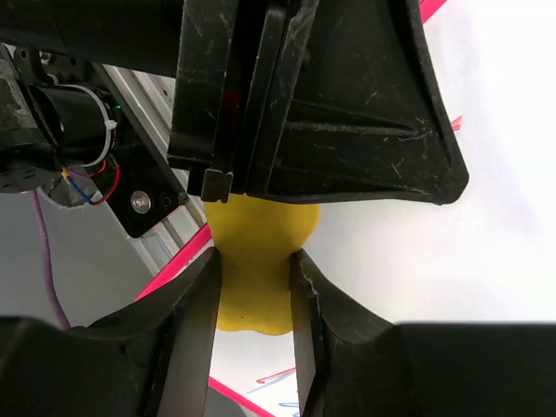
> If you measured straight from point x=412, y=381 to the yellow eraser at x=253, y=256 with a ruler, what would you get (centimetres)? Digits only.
10.4
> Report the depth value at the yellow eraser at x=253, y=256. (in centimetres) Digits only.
13.7
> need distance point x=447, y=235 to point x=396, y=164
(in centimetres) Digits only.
14.6
